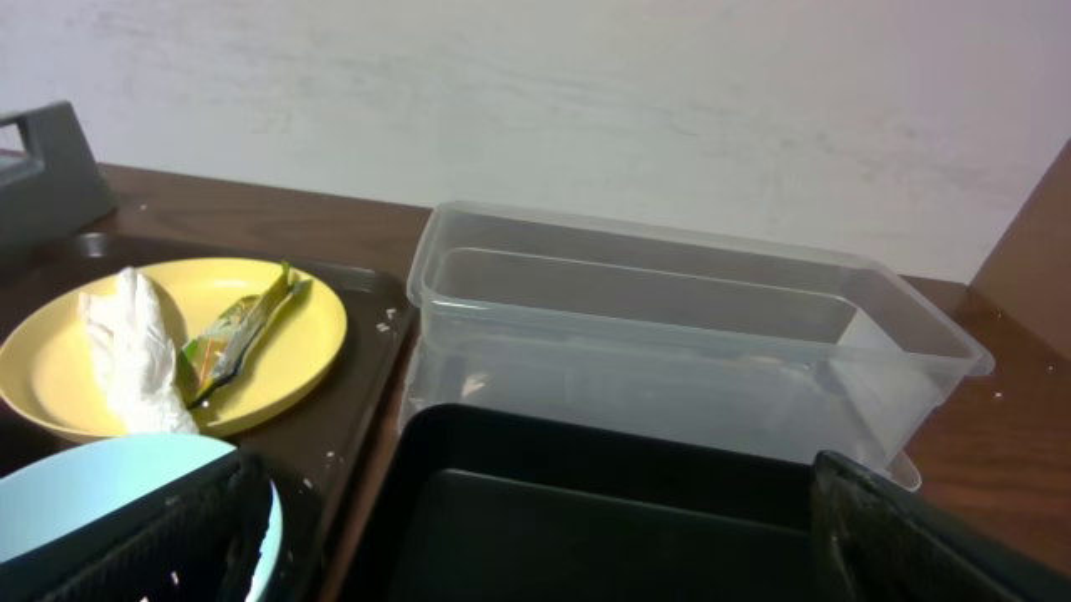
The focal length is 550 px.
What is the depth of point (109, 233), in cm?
43.5
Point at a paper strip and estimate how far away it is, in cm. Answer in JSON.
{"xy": [136, 362], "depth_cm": 28.9}
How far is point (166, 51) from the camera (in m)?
0.535
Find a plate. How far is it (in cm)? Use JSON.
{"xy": [302, 335], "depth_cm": 36.4}
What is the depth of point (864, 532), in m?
0.076
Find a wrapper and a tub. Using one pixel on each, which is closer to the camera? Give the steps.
Wrapper: pixel (235, 326), depth ≈ 35.5 cm
Tub: pixel (671, 335), depth ≈ 26.6 cm
Depths: 26.6 < 35.5
Closer to the camera: tub
